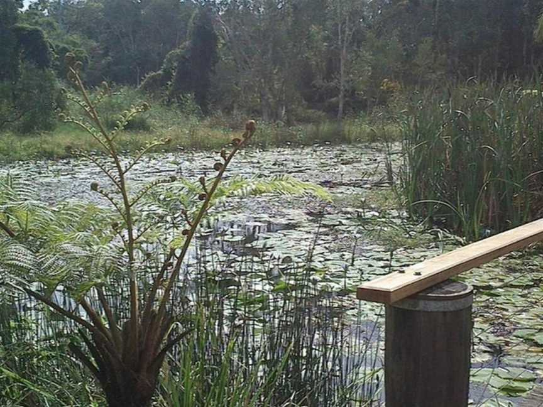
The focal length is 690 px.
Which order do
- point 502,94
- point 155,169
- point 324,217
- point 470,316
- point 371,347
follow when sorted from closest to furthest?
point 470,316, point 371,347, point 502,94, point 324,217, point 155,169

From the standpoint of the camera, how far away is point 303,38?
49.9 feet

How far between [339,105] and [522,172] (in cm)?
1117

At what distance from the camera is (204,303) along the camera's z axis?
181cm

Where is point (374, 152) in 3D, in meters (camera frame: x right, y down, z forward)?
(1.37, -0.67, 9.14)

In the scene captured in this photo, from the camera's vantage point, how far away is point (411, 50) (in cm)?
1590

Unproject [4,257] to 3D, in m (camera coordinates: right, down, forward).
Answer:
(-0.50, 0.10, 1.27)

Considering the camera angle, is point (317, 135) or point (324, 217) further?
point (317, 135)

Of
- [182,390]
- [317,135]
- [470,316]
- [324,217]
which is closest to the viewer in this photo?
[470,316]

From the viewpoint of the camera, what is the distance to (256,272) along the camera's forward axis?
277 centimetres

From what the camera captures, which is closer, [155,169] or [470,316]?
[470,316]

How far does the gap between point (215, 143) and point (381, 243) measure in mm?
6533

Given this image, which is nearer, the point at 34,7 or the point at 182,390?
the point at 182,390

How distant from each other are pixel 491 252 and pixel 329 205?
154 inches

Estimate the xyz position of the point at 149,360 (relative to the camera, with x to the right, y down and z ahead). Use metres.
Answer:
(-0.25, 0.32, 1.39)

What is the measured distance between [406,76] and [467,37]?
162cm

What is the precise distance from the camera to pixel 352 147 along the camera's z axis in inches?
393

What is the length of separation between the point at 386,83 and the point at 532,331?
8.84 meters

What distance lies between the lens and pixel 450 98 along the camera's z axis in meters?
4.30

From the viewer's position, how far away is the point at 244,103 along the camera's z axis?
50.6ft

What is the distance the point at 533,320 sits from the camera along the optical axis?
250 cm

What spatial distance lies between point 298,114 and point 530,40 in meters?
5.18

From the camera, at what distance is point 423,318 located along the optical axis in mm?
1058
